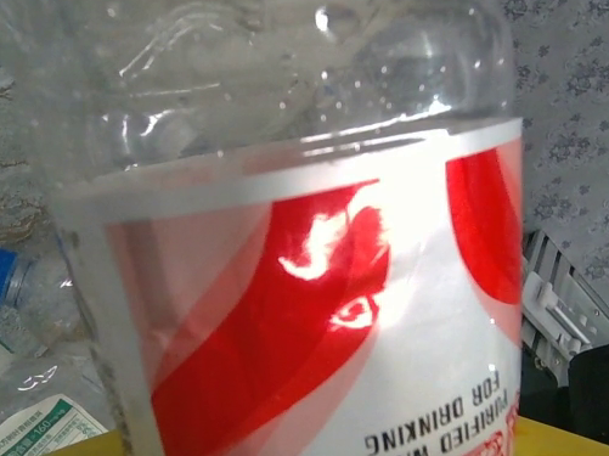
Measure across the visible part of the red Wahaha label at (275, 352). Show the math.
Physical span ~ 5.3 cm
Opposite edges: (114, 368), (518, 329)
Span in the image = sqrt((518 - 114)**2 + (368 - 329)**2) = 406 px
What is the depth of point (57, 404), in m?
0.22
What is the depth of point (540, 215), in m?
0.67
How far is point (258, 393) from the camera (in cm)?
5.2
